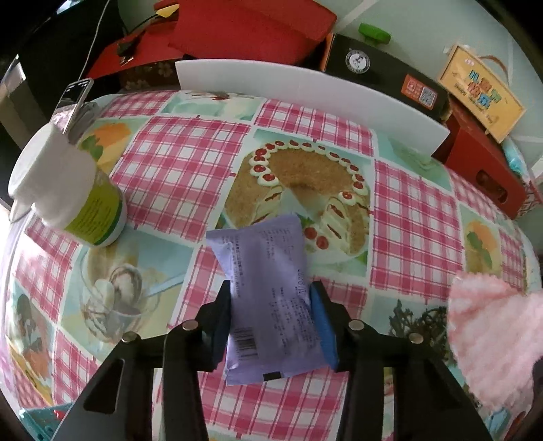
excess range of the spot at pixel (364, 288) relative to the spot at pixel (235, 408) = 0.036 m
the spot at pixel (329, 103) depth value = 0.220 m
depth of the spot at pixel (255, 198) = 0.155 m
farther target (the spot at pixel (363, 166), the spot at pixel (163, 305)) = the spot at pixel (363, 166)
